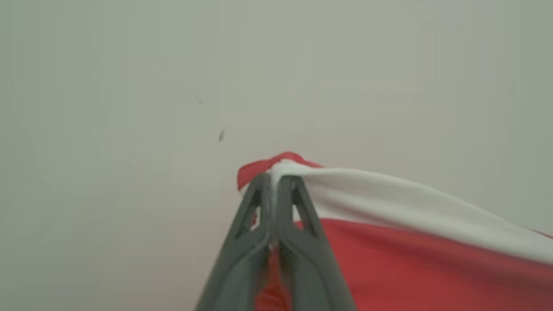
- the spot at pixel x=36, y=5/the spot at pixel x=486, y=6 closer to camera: The spot at pixel x=36, y=5.
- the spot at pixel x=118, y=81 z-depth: 265 mm.
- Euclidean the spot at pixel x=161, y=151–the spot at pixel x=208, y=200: 59 mm.
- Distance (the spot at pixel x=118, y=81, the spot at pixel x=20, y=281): 170 mm.
